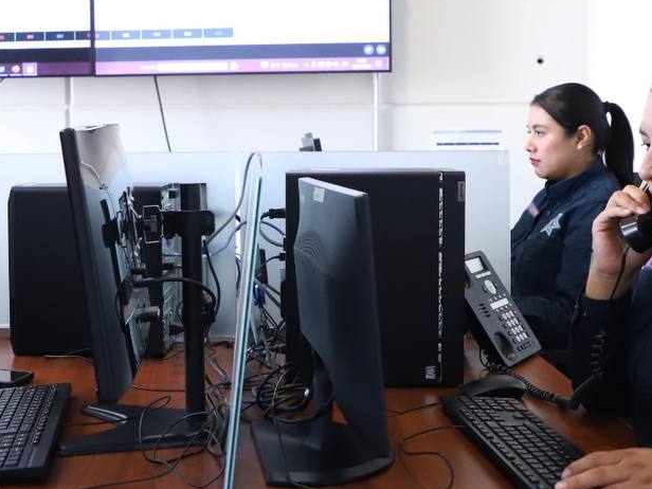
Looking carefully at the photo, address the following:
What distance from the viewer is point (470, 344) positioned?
222 centimetres

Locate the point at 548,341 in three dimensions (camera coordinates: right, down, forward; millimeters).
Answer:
(548, 237, 2382)

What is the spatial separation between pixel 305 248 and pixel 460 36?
8.11 ft

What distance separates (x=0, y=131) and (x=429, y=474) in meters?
2.84

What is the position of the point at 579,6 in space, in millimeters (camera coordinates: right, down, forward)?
(1002, -945, 3747)

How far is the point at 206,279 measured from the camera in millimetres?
2150

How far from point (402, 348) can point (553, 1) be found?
2.35 meters

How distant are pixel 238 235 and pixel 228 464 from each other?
1.19 metres

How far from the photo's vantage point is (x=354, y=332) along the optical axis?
4.03ft

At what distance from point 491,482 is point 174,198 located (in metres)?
0.98

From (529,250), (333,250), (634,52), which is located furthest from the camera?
(634,52)

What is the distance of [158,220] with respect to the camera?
1.60 m

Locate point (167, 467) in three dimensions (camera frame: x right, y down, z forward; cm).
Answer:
(-24, 33, 140)

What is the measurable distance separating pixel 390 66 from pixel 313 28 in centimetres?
32

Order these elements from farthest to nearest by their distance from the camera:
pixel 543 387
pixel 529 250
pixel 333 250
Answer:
pixel 529 250 → pixel 543 387 → pixel 333 250

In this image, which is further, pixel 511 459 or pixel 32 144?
pixel 32 144

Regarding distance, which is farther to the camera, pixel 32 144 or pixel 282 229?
pixel 32 144

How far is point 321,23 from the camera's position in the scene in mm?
3510

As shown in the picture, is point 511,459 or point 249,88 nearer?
point 511,459

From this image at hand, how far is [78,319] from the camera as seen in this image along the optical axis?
2087 mm

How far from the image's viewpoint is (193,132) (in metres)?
3.73

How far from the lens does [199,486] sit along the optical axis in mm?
1324

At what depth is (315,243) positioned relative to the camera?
4.58ft
